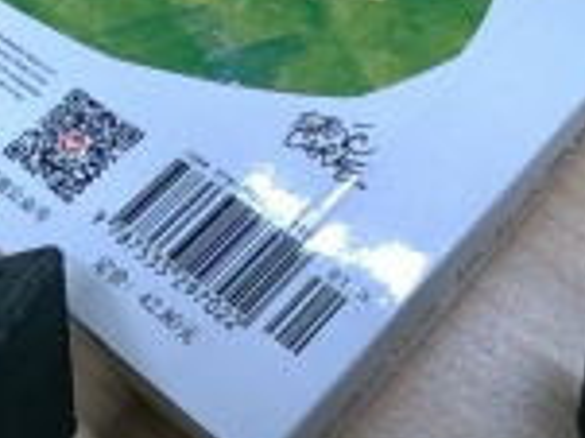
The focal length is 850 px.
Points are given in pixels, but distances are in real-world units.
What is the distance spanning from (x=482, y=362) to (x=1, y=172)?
6.5cm

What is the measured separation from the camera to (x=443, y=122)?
10.0 cm

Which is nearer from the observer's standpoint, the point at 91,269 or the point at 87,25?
the point at 91,269

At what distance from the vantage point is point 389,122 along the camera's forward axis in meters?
0.100

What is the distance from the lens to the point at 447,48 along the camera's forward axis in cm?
10.5

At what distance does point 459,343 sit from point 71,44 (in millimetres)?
65

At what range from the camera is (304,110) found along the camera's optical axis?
102 millimetres

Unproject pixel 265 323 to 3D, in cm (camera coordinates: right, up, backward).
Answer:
(-0.3, -1.1, -8.8)

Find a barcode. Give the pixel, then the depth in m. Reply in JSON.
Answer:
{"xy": [234, 257], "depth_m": 0.092}

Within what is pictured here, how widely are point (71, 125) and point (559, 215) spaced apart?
0.068 meters

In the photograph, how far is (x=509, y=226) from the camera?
11.7 cm

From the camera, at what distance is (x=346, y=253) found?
9.1 cm

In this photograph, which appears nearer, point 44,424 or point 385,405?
point 44,424

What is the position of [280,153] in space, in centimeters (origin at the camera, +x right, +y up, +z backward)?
(-0.1, 0.7, -9.9)

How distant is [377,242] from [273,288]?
1.2 centimetres

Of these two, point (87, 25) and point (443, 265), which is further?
point (87, 25)

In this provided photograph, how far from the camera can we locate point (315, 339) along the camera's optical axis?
0.086 metres

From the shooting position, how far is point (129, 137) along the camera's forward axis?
0.335 feet

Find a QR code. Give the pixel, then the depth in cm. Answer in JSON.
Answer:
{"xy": [71, 145], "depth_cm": 10.2}
